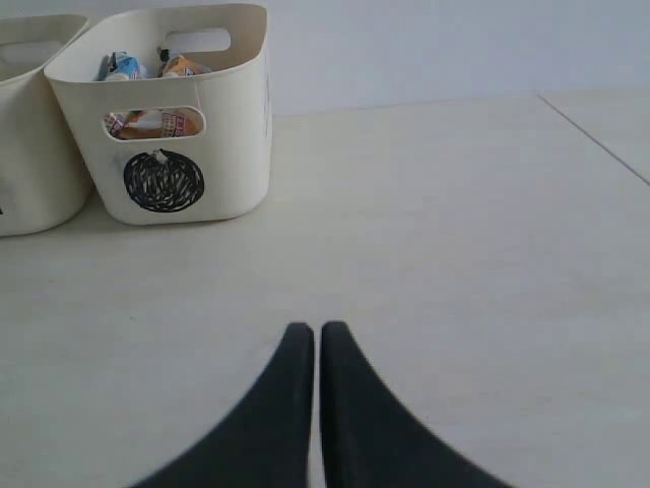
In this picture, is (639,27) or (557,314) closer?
(557,314)

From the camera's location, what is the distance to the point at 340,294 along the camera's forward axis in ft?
1.256

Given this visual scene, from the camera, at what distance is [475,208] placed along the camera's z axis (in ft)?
1.536

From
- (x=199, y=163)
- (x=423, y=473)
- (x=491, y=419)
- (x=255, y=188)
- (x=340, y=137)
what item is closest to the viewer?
(x=423, y=473)

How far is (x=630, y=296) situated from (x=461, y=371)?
0.149 metres

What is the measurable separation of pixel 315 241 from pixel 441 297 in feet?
0.398

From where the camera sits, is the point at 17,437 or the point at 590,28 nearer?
the point at 17,437

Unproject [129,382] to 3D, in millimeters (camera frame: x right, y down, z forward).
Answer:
(-126, 104, 327)

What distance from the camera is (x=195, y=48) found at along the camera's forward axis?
0.613 meters

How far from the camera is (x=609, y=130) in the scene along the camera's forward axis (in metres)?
0.586

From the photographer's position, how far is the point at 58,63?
0.432m

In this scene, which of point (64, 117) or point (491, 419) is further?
point (64, 117)

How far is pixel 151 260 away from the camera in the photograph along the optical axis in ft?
1.406

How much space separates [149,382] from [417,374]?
17.3 cm

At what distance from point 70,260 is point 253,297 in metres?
0.173

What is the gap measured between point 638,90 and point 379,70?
0.355 metres

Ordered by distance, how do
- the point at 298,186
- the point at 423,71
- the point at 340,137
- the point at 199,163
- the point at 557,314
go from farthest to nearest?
the point at 423,71, the point at 340,137, the point at 298,186, the point at 199,163, the point at 557,314

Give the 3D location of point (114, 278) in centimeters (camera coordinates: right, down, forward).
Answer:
(-17.2, 4.6, 41.4)

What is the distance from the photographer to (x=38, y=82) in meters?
0.410

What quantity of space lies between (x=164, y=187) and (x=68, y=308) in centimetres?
12.3

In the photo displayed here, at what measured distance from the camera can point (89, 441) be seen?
294 millimetres

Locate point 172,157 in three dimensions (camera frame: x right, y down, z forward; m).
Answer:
(-0.127, -0.055, 0.420)

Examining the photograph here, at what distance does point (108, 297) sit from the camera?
15.52 inches
